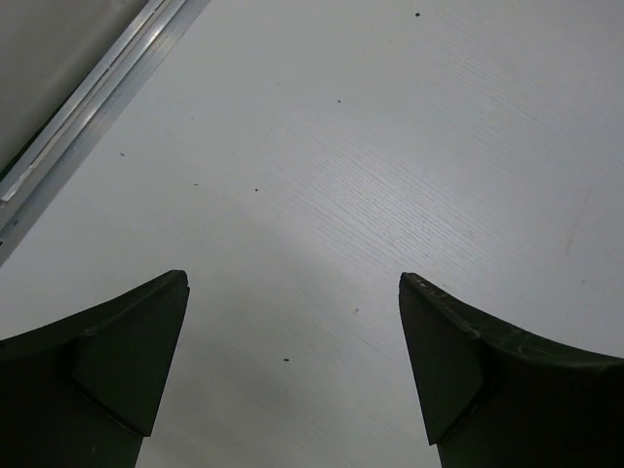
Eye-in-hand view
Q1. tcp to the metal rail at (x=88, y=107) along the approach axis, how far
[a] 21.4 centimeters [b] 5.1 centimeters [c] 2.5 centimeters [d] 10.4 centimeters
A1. [a] 21.4 centimeters

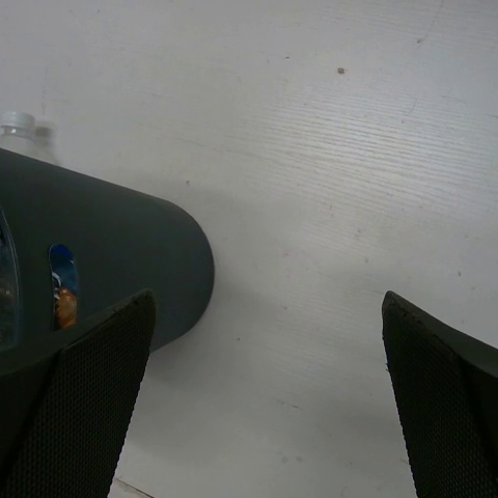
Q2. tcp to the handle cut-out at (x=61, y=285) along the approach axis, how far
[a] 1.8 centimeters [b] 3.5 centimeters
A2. [b] 3.5 centimeters

